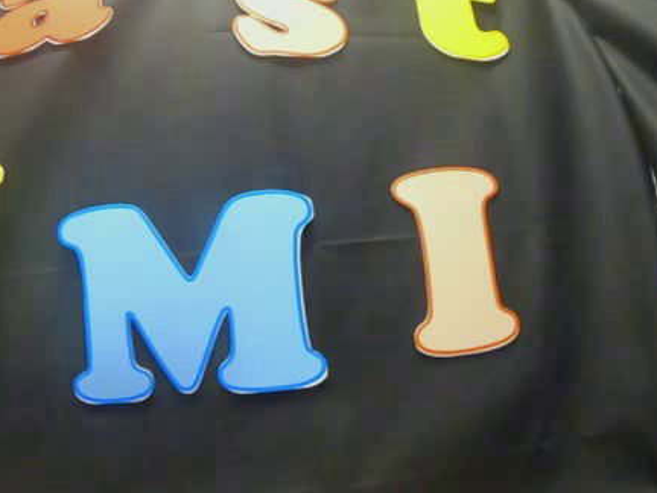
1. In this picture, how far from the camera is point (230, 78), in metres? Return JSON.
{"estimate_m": 0.676}
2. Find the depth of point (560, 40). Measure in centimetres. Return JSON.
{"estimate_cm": 81.3}
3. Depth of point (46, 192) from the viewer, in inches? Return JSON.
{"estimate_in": 23.1}
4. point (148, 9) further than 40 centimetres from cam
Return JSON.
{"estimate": true}
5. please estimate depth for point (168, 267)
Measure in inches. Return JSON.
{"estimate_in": 23.6}
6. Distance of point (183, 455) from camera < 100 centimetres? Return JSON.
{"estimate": true}
